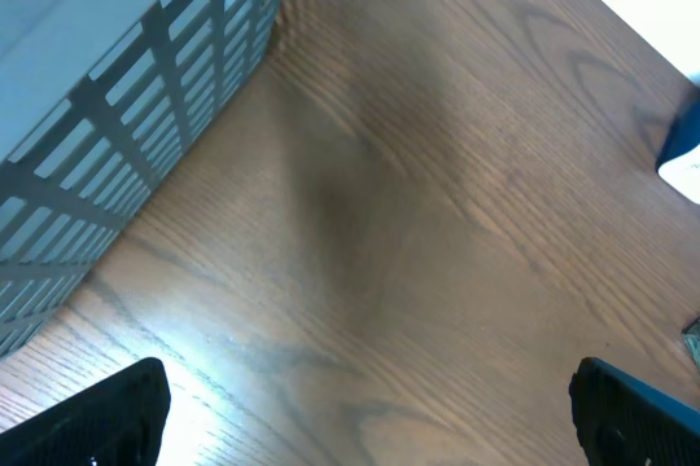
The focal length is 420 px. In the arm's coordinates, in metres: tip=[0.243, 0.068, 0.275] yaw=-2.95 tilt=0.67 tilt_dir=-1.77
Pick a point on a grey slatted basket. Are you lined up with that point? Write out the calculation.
Grey slatted basket: at (39, 220)
Where the gripper would land if it went straight down: (269, 319)
Gap right in the image ≈ -0.114 m
Gap up in the image ≈ 0.052 m
Image right, in the arm's axes = (cos(yaw), sin(yaw)) = (cos(-2.95), sin(-2.95)) = (-0.982, -0.190)
Image up, in the arm's axes = (-sin(yaw), cos(yaw)) = (0.190, -0.982)
Move = gap right · image right + gap up · image up = -0.114 · (-0.982, -0.190) + 0.052 · (0.190, -0.982) = (0.122, -0.029) m
Goal = tip + move = (0.243, 0.068) + (0.122, -0.029) = (0.365, 0.039) m
Length of the move = √(0.122² + (-0.029)²) = 0.125 m
Lined up (within 0.02 m)? 0.125 ≥ 0.02, so no
